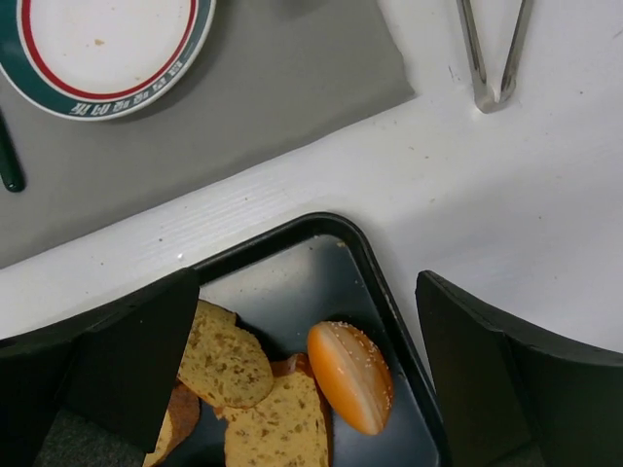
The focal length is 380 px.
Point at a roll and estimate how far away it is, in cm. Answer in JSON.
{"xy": [350, 377], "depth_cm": 24.9}
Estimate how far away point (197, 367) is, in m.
0.266
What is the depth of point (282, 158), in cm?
30.9
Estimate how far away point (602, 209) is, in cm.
27.8
